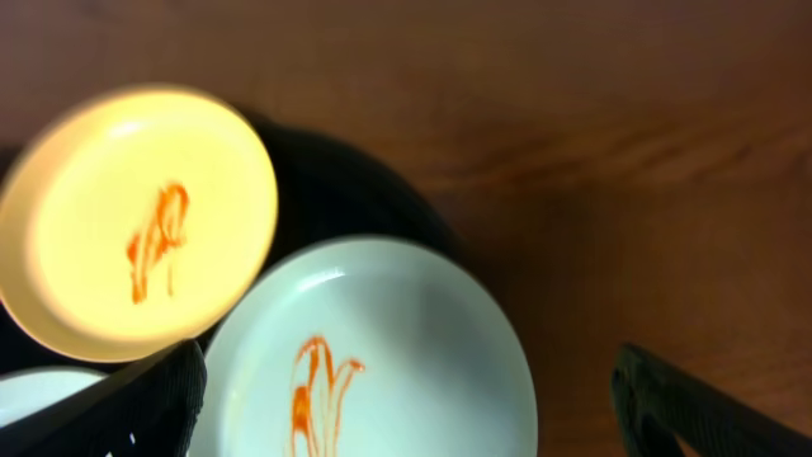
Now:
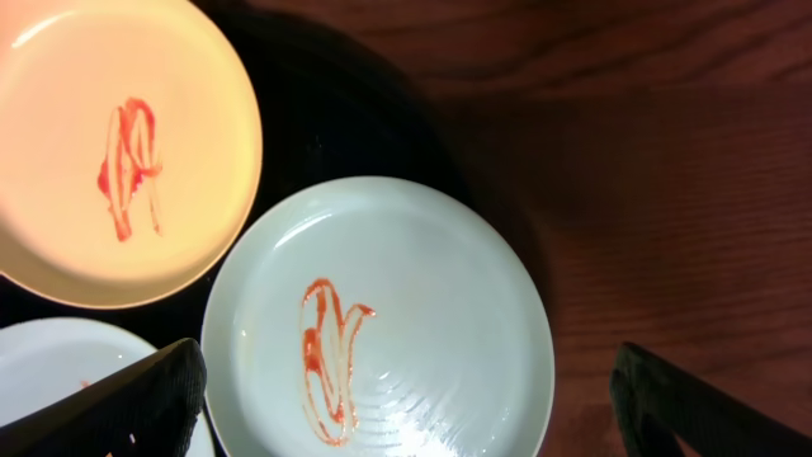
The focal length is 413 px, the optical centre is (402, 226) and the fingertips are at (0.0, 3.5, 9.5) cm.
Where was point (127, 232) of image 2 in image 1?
[142, 295]
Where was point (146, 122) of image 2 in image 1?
[180, 202]
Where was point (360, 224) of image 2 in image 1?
[359, 284]
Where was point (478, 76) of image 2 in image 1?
[459, 174]
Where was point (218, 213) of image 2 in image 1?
[227, 280]
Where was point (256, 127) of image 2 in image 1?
[273, 205]
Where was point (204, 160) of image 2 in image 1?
[224, 234]
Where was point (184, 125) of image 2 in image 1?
[212, 204]
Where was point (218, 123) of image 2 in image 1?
[241, 203]
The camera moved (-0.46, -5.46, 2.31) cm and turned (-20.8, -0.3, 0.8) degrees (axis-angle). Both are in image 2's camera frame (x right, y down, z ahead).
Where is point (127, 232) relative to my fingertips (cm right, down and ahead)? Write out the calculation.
In image 1: (142, 295)
Lens distortion: small
Without the rotation = (142, 295) rotated by (20.8, 0.3, -0.8) degrees = (144, 147)
Parallax in y = 147 - 232 = -85 px
Pixels from centre = 147 - 226 = -79 px
Depth = (focal length * move down - pixels from centre * move ahead) / parallax = (413 * (-5.46) - (-79) * 2.31) / (-85) = (-2254.98 - (-182.49)) / (-85) = -2072.49 / (-85) = 24.4 cm
Right of the camera: about -16.4 cm
Down from the camera: about 0.4 cm
From the fingertips = (right, down, depth) - fingertips = (-16.4, 0.4, 24.4) - (0.0, 3.5, 9.5) = (-16.4, -3.1, 14.9) cm
Would the fingertips close on that exact spot? no
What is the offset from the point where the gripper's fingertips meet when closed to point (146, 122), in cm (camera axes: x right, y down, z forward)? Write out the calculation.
In image 1: (180, 202)
Lens distortion: small
Without the rotation = (180, 202) rotated by (20.8, 0.3, -0.8) degrees = (161, 45)
Parallax in y = 45 - 122 = -77 px
Pixels from centre = 45 - 226 = -181 px
Depth = (focal length * move down - pixels from centre * move ahead) / parallax = (413 * (-5.46) - (-181) * 2.31) / (-77) = (-2254.98 - (-418.11)) / (-77) = -1836.87 / (-77) = 23.9 cm
Right of the camera: about -15.0 cm
Down from the camera: about -6.1 cm
From the fingertips = (right, down, depth) - fingertips = (-15.0, -6.1, 23.9) - (0.0, 3.5, 9.5) = (-15.0, -9.6, 14.4) cm
Would the fingertips close on that exact spot? no
